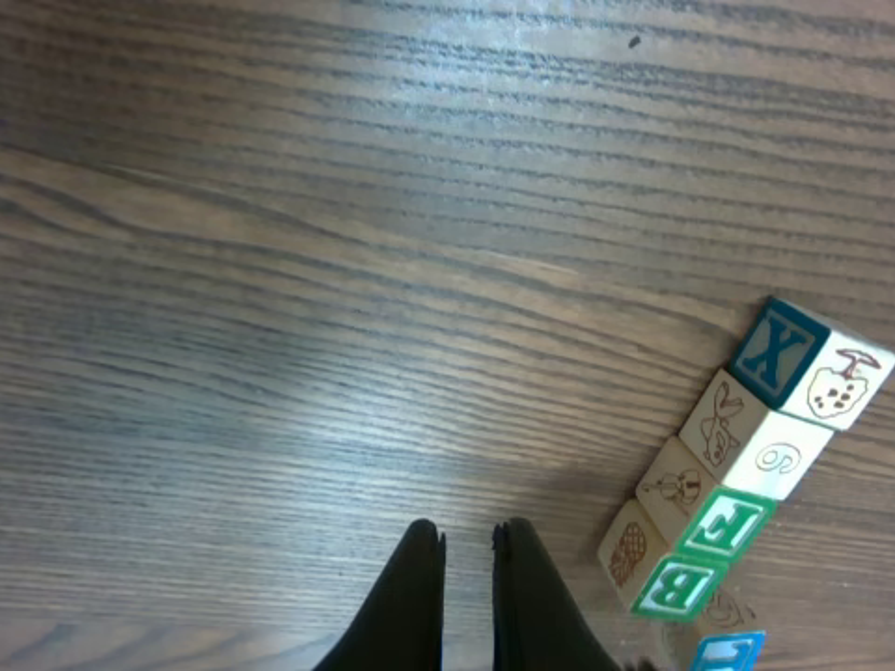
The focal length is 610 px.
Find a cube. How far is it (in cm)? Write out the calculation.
Location: (808, 366)
Opposite edges: (785, 412), (835, 322)
Apparent size = √((835 - 785)² + (412 - 322)²) = 103 px
Physical size ≈ 3.1 cm
Distance from the camera = focal length × physical size / apparent size = 610 × 3.1 / 103 = 18.4 cm
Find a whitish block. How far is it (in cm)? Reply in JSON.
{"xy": [716, 642], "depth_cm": 22.9}
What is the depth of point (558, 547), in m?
0.239
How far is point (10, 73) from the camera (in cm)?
14.0
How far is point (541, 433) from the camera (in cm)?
21.3
